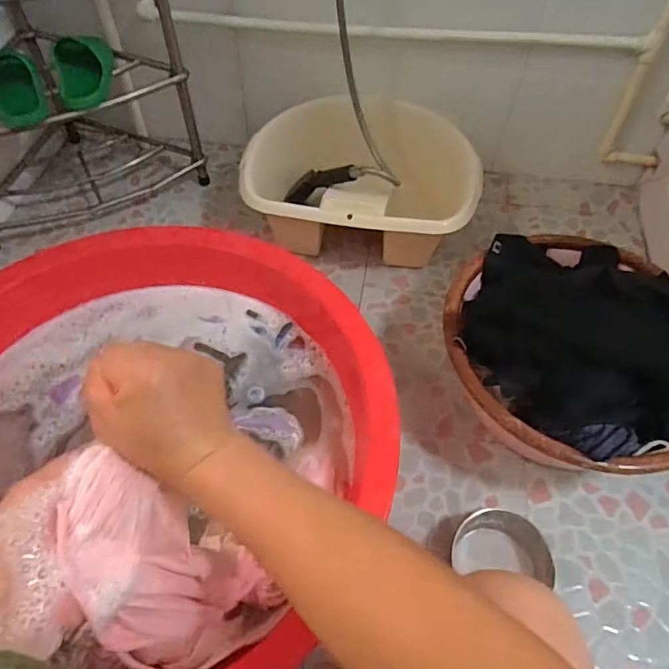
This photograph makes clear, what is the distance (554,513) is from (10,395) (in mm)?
825

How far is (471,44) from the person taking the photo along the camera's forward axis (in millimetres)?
988

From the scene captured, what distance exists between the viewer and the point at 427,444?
32.83 inches

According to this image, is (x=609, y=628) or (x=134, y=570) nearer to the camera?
(x=134, y=570)

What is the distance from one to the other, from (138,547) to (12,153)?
3.494 feet

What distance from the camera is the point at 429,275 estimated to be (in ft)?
3.350

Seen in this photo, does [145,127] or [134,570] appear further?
[145,127]

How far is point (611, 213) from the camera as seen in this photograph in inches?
43.99

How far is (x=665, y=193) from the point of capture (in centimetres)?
102.6

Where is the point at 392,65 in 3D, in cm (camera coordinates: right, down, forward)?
(11.6, -53.7, 102.3)

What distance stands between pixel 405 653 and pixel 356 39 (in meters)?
1.032

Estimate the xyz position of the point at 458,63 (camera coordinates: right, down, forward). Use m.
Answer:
(0.247, -0.539, 1.018)

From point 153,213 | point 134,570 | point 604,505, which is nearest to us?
point 134,570

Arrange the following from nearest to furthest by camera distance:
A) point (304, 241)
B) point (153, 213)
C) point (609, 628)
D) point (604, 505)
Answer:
point (609, 628) < point (604, 505) < point (304, 241) < point (153, 213)

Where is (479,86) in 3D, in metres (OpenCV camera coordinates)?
(0.296, -0.506, 1.044)

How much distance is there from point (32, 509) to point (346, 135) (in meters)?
0.927

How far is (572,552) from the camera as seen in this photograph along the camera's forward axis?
727 millimetres

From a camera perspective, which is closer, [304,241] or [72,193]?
[304,241]

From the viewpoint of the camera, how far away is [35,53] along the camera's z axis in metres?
1.069

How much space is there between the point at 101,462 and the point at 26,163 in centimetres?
105.9

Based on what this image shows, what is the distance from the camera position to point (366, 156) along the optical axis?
1050mm

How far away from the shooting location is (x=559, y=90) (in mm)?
1011

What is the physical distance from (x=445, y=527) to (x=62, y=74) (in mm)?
1004
